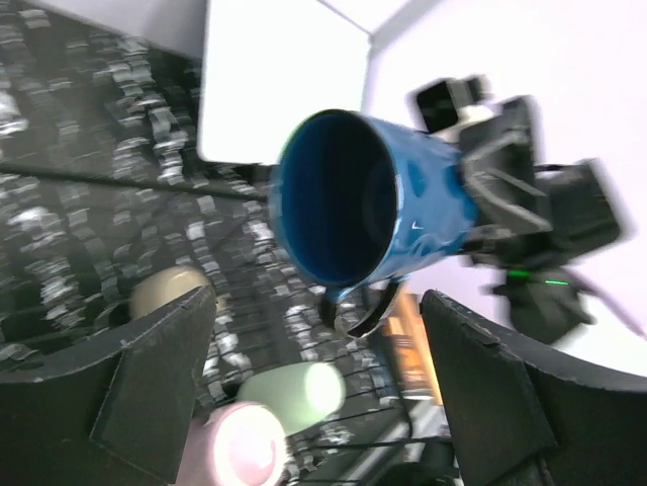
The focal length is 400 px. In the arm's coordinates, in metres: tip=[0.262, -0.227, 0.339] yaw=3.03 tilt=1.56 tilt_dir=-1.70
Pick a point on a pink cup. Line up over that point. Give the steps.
Pink cup: pixel (237, 448)
Spot straight below the gripper: (39, 441)
Error right in the image ~ 0.122 m
Error up in the image ~ -0.001 m
Image right, in the arm's axes = (cos(yaw), sin(yaw)) = (cos(3.03), sin(3.03)) = (-0.994, 0.111)
Image up, in the arm's axes = (-sin(yaw), cos(yaw)) = (-0.111, -0.994)
Move = error right * image right + error up * image up = 0.122 * (-0.994, 0.111) + (-0.001) * (-0.111, -0.994) = (-0.121, 0.015) m
Target = tip + move = (0.262, -0.227) + (-0.121, 0.015) = (0.141, -0.212) m
Distance to move = sqrt((-0.121)**2 + 0.015**2) = 0.122 m
Lined up before the move (within 0.02 m)? 0.122 >= 0.02, so no
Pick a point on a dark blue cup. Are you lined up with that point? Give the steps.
Dark blue cup: pixel (371, 205)
Spot straight below the gripper: (39, 441)
Error right in the image ~ 0.065 m
Error up in the image ~ 0.109 m
Image right, in the arm's axes = (cos(yaw), sin(yaw)) = (cos(3.03), sin(3.03)) = (-0.994, 0.111)
Image up, in the arm's axes = (-sin(yaw), cos(yaw)) = (-0.111, -0.994)
Move = error right * image right + error up * image up = 0.065 * (-0.994, 0.111) + 0.109 * (-0.111, -0.994) = (-0.077, -0.101) m
Target = tip + move = (0.262, -0.227) + (-0.077, -0.101) = (0.185, -0.328) m
Distance to move = sqrt((-0.077)**2 + (-0.101)**2) = 0.127 m
Lined up (within 0.02 m)? 0.127 >= 0.02, so no
